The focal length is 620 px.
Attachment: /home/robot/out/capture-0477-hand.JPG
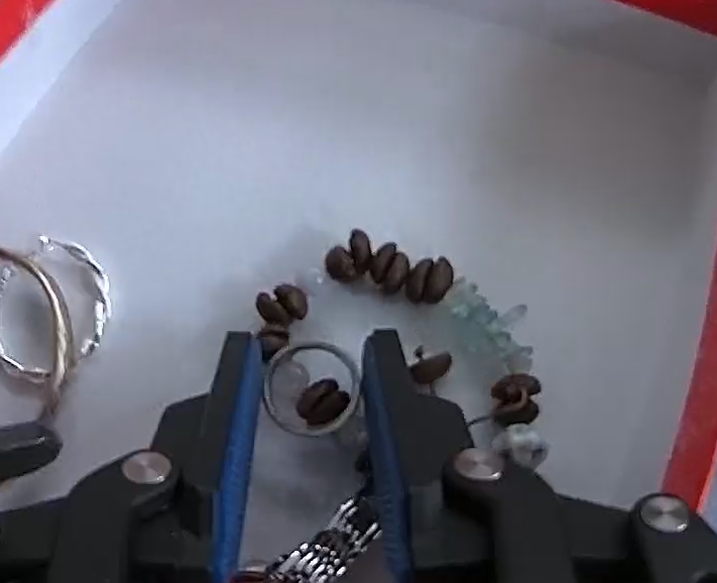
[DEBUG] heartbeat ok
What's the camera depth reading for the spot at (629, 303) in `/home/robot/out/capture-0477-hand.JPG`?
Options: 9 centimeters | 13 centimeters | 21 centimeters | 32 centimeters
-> 13 centimeters
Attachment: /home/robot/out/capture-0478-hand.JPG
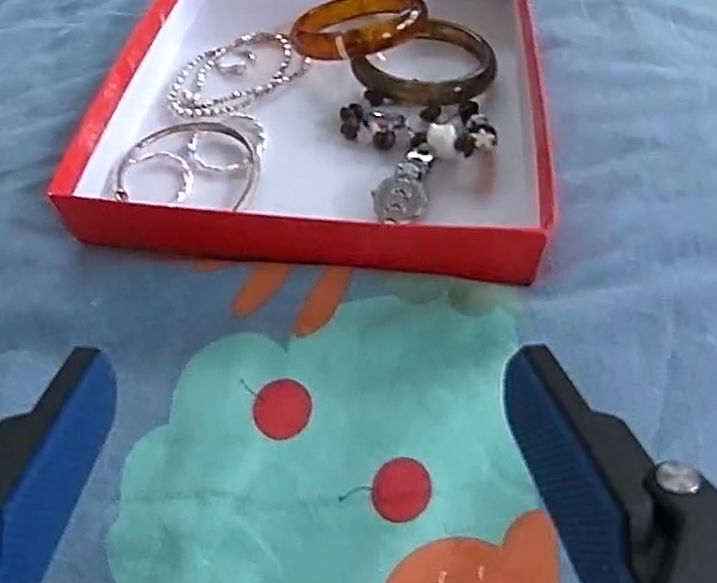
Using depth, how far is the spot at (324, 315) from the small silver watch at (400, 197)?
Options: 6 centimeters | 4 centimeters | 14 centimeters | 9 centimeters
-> 6 centimeters
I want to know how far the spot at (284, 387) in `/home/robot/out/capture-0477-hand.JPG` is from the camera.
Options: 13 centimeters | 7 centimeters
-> 13 centimeters
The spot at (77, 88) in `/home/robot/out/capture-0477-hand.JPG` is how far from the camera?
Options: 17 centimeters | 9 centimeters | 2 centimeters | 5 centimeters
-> 17 centimeters
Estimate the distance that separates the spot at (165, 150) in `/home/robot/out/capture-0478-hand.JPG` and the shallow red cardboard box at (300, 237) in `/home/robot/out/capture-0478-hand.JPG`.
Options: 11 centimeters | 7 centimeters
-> 11 centimeters
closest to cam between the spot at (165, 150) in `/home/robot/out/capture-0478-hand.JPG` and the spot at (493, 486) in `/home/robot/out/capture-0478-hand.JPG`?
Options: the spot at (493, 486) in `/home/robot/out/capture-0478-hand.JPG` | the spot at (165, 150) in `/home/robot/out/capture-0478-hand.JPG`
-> the spot at (493, 486) in `/home/robot/out/capture-0478-hand.JPG`
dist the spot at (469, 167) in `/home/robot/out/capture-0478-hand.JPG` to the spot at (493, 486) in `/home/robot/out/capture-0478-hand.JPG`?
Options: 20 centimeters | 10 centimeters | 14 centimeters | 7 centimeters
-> 14 centimeters
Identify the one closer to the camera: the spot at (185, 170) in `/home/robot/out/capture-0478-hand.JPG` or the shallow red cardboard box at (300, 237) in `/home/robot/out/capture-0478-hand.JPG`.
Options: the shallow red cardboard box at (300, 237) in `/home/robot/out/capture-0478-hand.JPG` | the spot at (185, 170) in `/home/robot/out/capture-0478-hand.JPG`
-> the shallow red cardboard box at (300, 237) in `/home/robot/out/capture-0478-hand.JPG`
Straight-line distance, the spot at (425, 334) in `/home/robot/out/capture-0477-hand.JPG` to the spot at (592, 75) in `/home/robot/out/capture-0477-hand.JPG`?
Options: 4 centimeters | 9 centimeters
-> 9 centimeters
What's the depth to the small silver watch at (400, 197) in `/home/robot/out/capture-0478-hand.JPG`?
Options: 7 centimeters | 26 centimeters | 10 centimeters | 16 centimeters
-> 26 centimeters
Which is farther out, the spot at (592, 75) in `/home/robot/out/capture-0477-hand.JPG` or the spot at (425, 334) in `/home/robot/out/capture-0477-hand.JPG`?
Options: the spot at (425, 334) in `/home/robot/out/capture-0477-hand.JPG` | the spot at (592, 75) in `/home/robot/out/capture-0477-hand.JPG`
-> the spot at (592, 75) in `/home/robot/out/capture-0477-hand.JPG`
